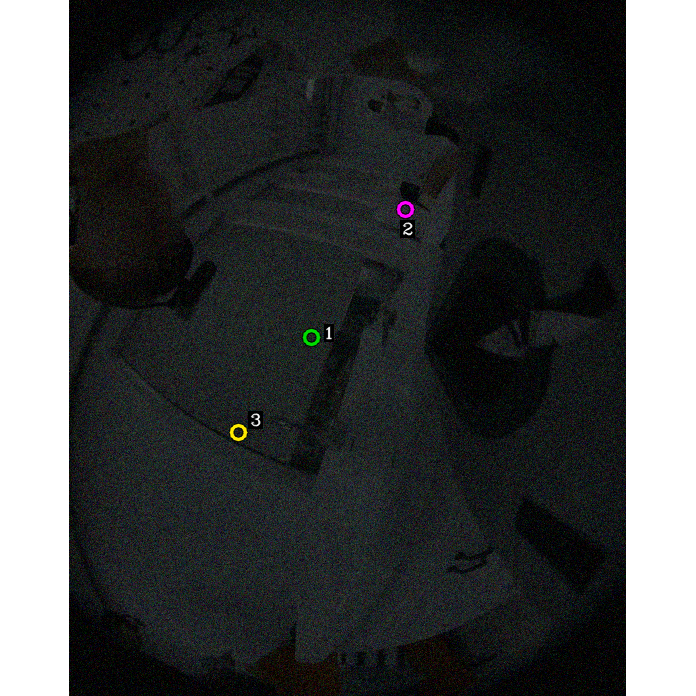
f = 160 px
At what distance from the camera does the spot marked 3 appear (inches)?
26.4
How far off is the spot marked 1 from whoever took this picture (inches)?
35.7
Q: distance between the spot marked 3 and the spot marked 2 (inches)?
100.6
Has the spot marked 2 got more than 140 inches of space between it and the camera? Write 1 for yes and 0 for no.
0
